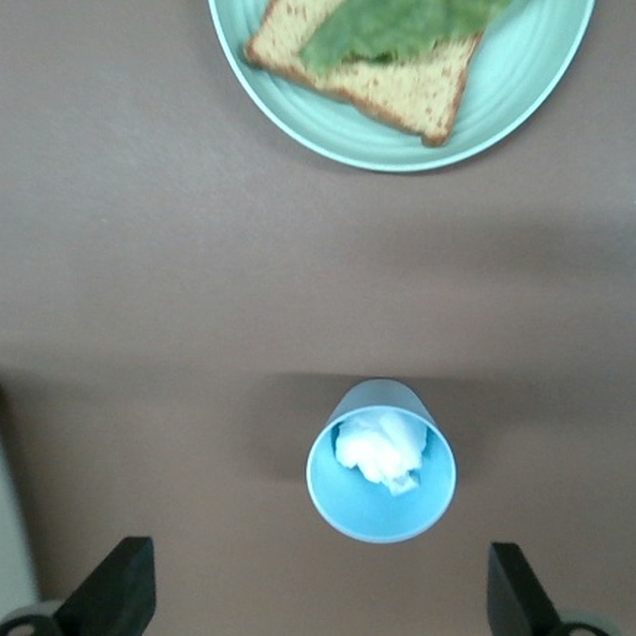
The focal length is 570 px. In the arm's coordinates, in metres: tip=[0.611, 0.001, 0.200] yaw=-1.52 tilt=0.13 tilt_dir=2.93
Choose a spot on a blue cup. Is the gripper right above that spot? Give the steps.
Blue cup: pixel (355, 504)
Where the gripper would land: (349, 406)
Offset right in the image ≈ 0.002 m
Offset up in the image ≈ -0.055 m
Image right, in the arm's axes = (cos(yaw), sin(yaw)) = (cos(-1.52), sin(-1.52)) = (0.051, -0.999)
Image up, in the arm's axes = (-sin(yaw), cos(yaw)) = (0.999, 0.051)
Move = offset right × image right + offset up × image up = 0.002 × (0.051, -0.999) + (-0.055) × (0.999, 0.051) = (-0.055, -0.005) m
New position = tip + move = (0.611, 0.001) + (-0.055, -0.005) = (0.556, -0.004) m
Distance to move = √((-0.055)² + (-0.005)²) = 0.055 m
Lined up (within 0.02 m)? 0.055 ≥ 0.02, so no
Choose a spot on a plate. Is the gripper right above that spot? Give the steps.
Plate: pixel (526, 50)
Where the gripper would land: (349, 406)
Offset right in the image ≈ 0.099 m
Offset up in the image ≈ 0.190 m
Image right, in the arm's axes = (cos(yaw), sin(yaw)) = (cos(-1.52), sin(-1.52)) = (0.051, -0.999)
Image up, in the arm's axes = (-sin(yaw), cos(yaw)) = (0.999, 0.051)
Move = offset right × image right + offset up × image up = 0.099 × (0.051, -0.999) + 0.190 × (0.999, 0.051) = (0.195, -0.089) m
New position = tip + move = (0.611, 0.001) + (0.195, -0.089) = (0.806, -0.088) m
Distance to move = √(0.195² + (-0.089)²) = 0.214 m
Lined up (within 0.02 m)? 0.214 ≥ 0.02, so no
